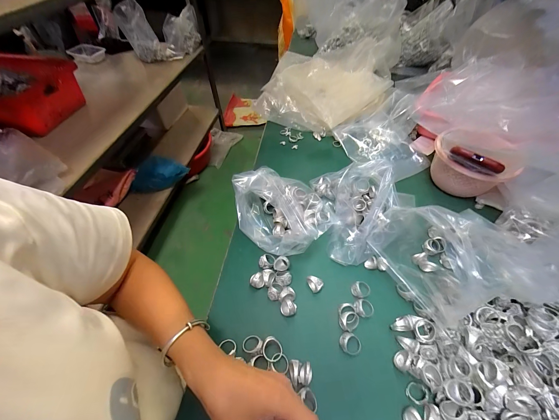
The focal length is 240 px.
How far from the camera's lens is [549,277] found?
36.0cm

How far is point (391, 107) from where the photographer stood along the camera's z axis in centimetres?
64.6

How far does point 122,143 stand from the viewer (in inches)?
50.85

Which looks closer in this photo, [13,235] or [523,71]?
[13,235]

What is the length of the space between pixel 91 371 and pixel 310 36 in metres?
1.125

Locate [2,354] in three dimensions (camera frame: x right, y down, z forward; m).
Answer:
(-0.160, 0.083, 0.139)

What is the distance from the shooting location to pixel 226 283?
15.48 inches

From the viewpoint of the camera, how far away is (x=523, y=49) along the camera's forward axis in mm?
531

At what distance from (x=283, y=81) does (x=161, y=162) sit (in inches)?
29.39

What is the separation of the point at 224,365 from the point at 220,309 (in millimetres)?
129

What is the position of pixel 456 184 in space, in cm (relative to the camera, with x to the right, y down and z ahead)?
(35.0, -5.0, 47.6)

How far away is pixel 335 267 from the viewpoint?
411mm

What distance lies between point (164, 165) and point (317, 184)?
2.967 feet

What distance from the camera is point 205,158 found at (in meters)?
1.434

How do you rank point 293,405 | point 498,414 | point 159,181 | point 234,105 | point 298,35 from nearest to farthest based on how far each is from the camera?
point 293,405
point 498,414
point 298,35
point 159,181
point 234,105

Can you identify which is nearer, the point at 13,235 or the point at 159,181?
the point at 13,235

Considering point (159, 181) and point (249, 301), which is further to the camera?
point (159, 181)

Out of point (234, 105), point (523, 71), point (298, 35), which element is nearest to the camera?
point (523, 71)

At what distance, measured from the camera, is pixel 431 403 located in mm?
290

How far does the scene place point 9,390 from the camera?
13.6 centimetres

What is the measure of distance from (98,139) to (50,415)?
1.178 m

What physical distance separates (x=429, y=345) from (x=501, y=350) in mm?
86

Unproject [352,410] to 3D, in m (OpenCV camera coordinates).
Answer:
(0.090, 0.247, 0.297)
